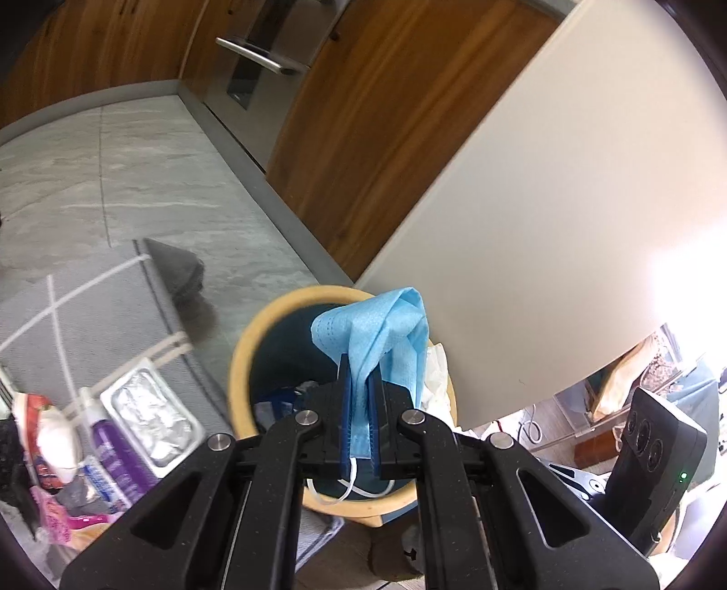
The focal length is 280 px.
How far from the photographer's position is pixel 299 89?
1.607 ft

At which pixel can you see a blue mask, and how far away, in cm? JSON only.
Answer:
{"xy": [377, 336], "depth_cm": 10.9}

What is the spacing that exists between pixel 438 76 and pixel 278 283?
1.761 ft

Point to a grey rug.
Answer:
(91, 327)

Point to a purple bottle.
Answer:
(114, 449)

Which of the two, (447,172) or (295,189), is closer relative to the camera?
(447,172)

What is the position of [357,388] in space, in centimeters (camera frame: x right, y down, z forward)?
(-0.1, 3.3, 10.0)

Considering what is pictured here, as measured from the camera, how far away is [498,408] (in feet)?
1.148

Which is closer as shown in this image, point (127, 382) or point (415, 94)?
point (127, 382)

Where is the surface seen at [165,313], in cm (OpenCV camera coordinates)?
(-20.3, 1.7, 24.1)

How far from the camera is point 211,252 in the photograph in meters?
0.583

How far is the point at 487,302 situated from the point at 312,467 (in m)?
0.305

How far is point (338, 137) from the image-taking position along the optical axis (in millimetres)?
482

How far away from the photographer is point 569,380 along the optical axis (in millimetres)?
268

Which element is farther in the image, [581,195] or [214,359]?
[214,359]

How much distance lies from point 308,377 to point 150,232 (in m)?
0.511

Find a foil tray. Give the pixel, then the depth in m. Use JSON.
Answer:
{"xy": [150, 418], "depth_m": 0.173}

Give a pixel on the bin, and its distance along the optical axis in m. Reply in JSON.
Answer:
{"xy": [241, 363], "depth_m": 0.227}

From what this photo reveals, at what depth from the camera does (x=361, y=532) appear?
378 mm

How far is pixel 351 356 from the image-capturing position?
10.6 centimetres

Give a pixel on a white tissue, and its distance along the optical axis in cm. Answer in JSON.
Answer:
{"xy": [436, 377], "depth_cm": 16.6}

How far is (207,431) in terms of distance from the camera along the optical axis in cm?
20.2

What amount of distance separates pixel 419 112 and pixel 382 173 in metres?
0.130
